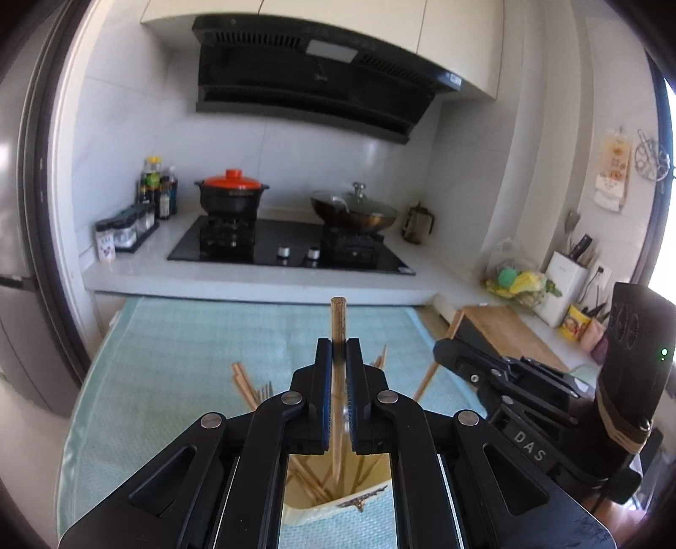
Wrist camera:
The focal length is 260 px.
The camera is separated from the wooden board seen at column 511, row 333 by 22 inches.
In this photo, of the orange-lidded pot seen at column 231, row 191 and the pale green mat seen at column 262, row 329, the one closer to the camera is the pale green mat.
The estimated depth of point column 402, row 234 from the camera is 49 inches.
